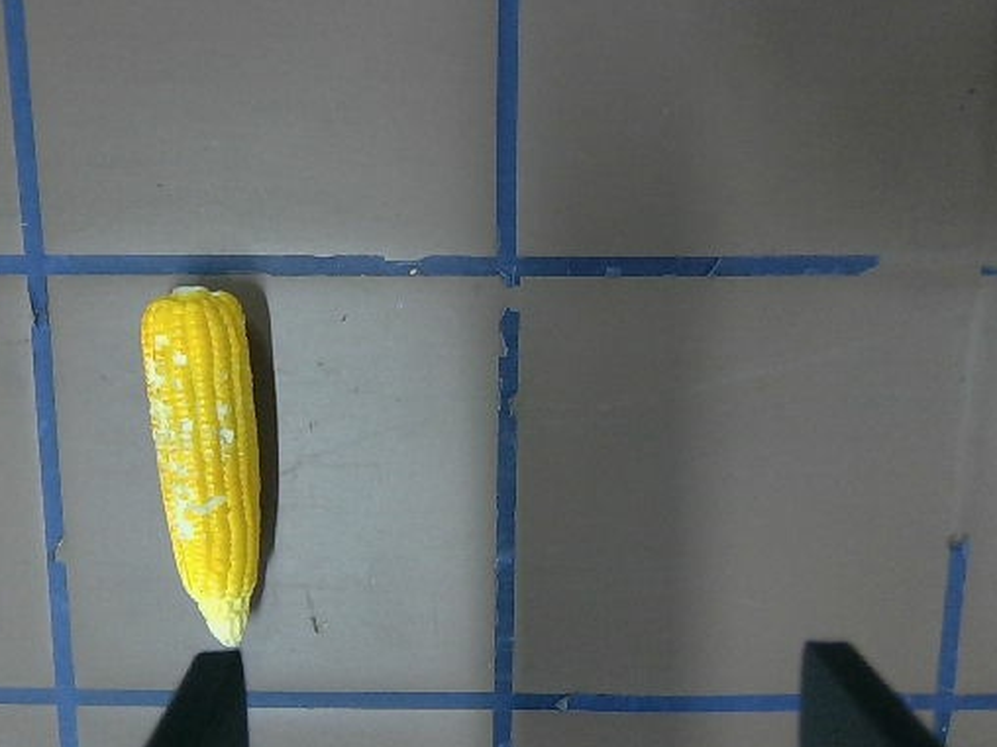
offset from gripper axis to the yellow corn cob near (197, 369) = left by 13.4 cm; up by 1.3 cm
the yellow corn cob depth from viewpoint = 44.0 cm
